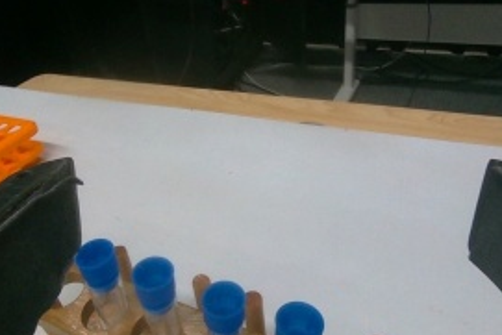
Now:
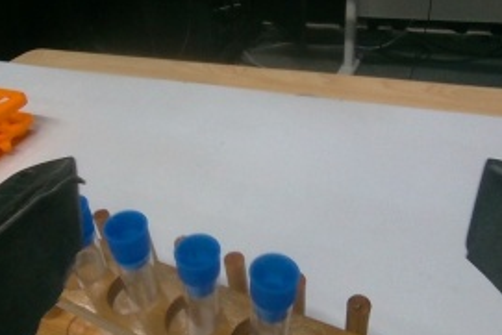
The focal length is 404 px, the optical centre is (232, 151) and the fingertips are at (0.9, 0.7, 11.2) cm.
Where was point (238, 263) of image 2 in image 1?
[255, 303]
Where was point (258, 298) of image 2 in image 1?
out of view
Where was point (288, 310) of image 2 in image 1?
out of view
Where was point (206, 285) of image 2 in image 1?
[232, 332]
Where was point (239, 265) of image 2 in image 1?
[257, 305]
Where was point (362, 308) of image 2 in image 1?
out of view
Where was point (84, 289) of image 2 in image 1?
[106, 330]
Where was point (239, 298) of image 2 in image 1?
out of view
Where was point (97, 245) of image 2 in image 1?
[120, 285]
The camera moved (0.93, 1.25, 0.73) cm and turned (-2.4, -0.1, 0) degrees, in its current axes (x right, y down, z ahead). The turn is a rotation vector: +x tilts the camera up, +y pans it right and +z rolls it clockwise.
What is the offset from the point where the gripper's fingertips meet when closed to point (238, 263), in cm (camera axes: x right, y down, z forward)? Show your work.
Match in image 1: (255, 303)
Lens distortion: small
Corrected for the turn = (255, 303) rotated by (2.4, 0.1, 0) degrees = (255, 284)
Disparity in y = 284 - 263 = 21 px
Pixels from centre = 284 - 151 = 133 px
Depth = (focal length * move down - pixels from centre * move ahead) / disparity = (404 * 1.25 - 133 * 0.73) / 21 = (505 - 97.09) / 21 = 407.91 / 21 = 19.4 cm
Right of the camera = (x - centre x) * depth / focal length = (238 - 232) * 19.4 / 404 = 0.3 cm
Down from the camera = (y - centre y) * depth / focal length = (263 - 151) * 19.4 / 404 = 5.4 cm
From the fingertips = (right, down, depth) - fingertips = (0.3, 5.4, 19.4) - (0.9, 0.7, 11.2) = (-0.6, 4.7, 8.2) cm
Would the fingertips close on that exact spot? no
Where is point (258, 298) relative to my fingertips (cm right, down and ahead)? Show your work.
Match in image 1: out of view, so can't triangulate
Depth ≈ 12.9 cm
Right of the camera = (x - centre x) * depth / focal length = (258 - 232) * 12.9 / 404 = 0.8 cm
Down from the camera = (y - centre y) * depth / focal length = (298 - 151) * 12.9 / 404 = 4.7 cm
From the fingertips = (right, down, depth) - fingertips = (0.8, 4.7, 12.9) - (0.9, 0.7, 11.2) = (-0.1, 4.0, 1.7) cm
Would the fingertips close on that exact spot? no
